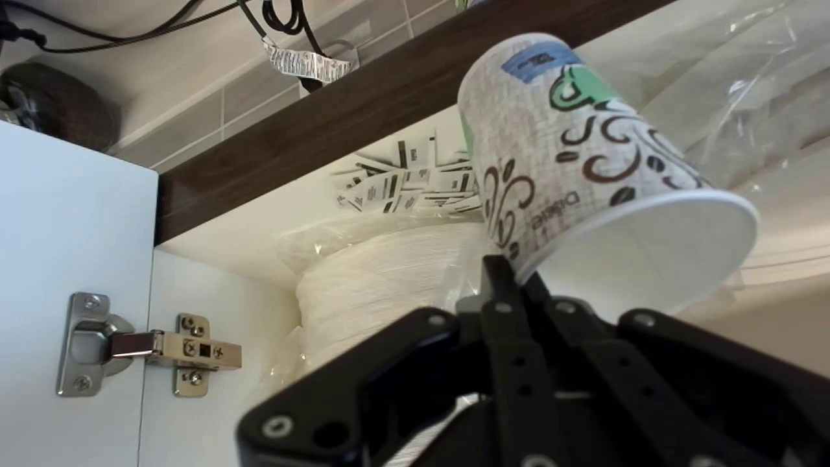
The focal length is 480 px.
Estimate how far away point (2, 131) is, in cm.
26.6
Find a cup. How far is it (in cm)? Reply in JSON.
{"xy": [598, 219], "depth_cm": 13.1}
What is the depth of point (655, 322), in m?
0.118
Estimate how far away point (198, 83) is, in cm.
92.6
